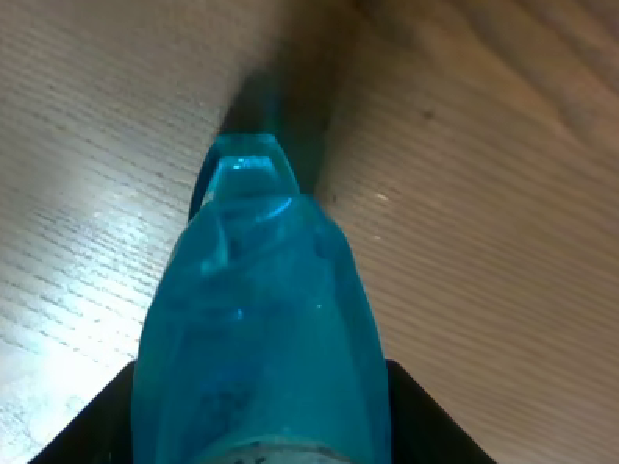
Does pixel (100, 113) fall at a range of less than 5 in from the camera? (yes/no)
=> no
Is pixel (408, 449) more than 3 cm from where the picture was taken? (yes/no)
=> yes
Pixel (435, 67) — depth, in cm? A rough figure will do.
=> Somewhere near 19 cm.
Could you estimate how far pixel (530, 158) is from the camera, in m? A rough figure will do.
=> I'd say 0.21 m.
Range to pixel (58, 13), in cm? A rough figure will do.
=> The depth is 16 cm.
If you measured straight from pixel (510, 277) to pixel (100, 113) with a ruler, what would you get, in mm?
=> Looks like 181 mm.
